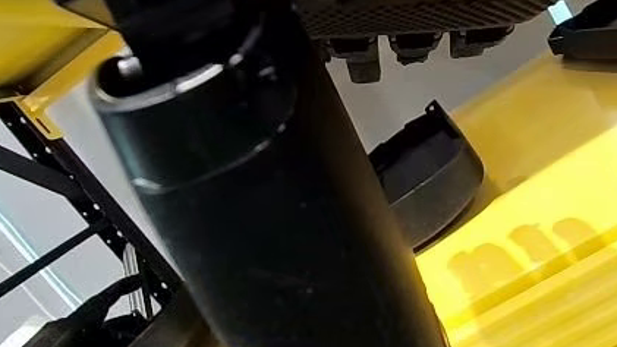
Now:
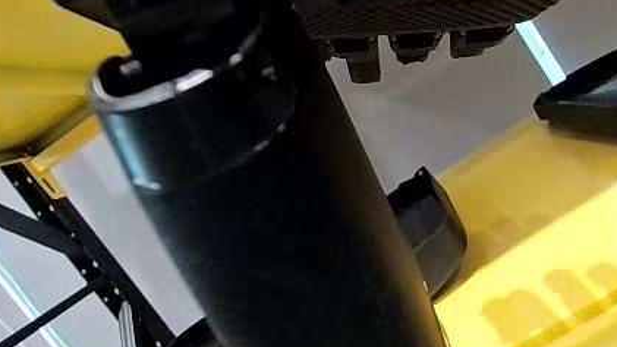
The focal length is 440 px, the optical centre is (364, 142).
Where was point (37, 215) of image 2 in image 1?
[33, 156]
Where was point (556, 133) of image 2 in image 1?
[570, 67]
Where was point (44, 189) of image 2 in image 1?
[39, 130]
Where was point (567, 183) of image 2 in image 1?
[585, 114]
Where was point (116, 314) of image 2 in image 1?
[120, 255]
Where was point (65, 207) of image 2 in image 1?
[61, 148]
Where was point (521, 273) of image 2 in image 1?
[539, 200]
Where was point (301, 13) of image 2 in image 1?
on the gripper
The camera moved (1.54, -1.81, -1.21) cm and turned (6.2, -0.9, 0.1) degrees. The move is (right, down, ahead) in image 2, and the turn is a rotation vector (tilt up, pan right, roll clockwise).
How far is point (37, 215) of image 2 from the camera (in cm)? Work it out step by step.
Match in image 1: (33, 156)
Lens distortion: small
Without the rotation = (33, 156) rotated by (-6.2, 0.9, -0.1) degrees = (41, 204)
Disparity in y = 204 − 215 = -11 px
Pixels from centre = 204 − 142 = 62 px
Depth = (focal length × move down − pixels from centre × move ahead) / disparity = (440 × (-1.81) − 62 × (-1.21)) / (-11) = (-796.4 − (-75.02)) / (-11) = -721.38 / (-11) = 65.6 cm
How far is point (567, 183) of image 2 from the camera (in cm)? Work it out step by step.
Match in image 1: (585, 114)
Lens distortion: small
Without the rotation = (585, 114) rotated by (-6.2, 0.9, -0.1) degrees = (593, 161)
Disparity in x = 593 − 567 = 26 px
Pixels from centre = 593 − 364 = 229 px
Depth = (focal length × move right − pixels from centre × move ahead) / disparity = (440 × 1.54 − 229 × (-1.21)) / 26 = (677.6 − (-277.09)) / 26 = 954.69 / 26 = 36.7 cm
